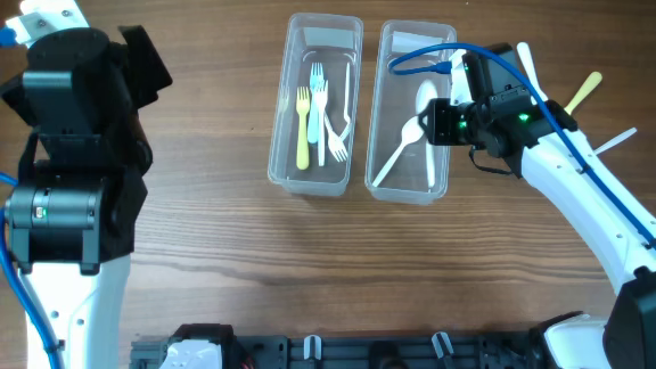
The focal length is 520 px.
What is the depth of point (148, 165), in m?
0.46
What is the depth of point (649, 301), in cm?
40.8
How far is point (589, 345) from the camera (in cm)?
57.1
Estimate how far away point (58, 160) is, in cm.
40.4
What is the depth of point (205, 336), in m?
0.68
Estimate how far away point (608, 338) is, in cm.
47.5
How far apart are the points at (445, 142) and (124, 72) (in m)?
0.42
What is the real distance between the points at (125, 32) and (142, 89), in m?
0.06
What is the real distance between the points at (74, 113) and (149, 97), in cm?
16.1
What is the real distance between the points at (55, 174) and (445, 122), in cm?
48.8
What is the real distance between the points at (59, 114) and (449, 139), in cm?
49.3
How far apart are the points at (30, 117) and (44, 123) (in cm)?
15.3
